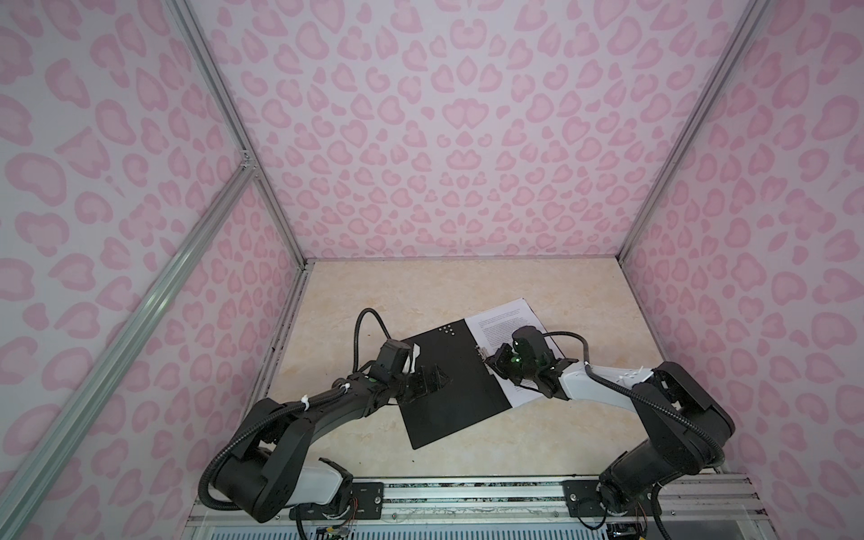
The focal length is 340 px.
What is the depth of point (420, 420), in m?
0.86
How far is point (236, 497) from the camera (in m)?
0.42
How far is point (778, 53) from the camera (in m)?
0.69
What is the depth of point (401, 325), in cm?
105.5
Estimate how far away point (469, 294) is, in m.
1.13
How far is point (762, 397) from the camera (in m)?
0.74
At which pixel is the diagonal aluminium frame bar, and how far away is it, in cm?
(111, 352), 55.1 cm
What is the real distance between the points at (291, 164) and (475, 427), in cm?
89.9
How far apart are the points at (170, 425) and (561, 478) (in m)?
0.86
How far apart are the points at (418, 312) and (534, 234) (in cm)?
49.8
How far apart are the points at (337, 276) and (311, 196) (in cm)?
28.1
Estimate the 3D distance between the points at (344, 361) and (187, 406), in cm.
37.0
